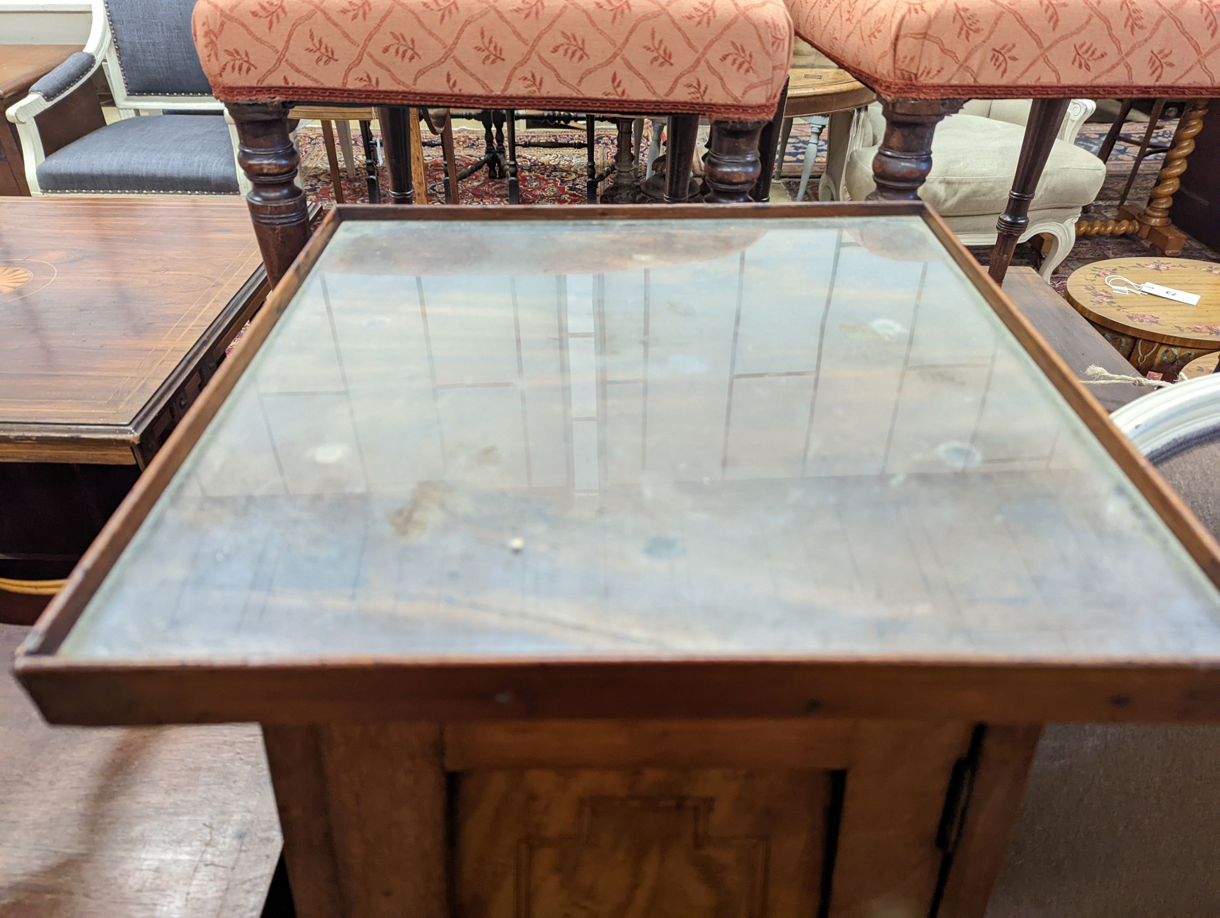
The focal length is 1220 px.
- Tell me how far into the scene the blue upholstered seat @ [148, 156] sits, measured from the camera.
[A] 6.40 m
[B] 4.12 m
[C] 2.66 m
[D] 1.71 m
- C
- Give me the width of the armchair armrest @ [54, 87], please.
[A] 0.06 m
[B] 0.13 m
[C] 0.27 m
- A
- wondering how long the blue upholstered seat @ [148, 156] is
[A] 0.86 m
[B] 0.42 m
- B
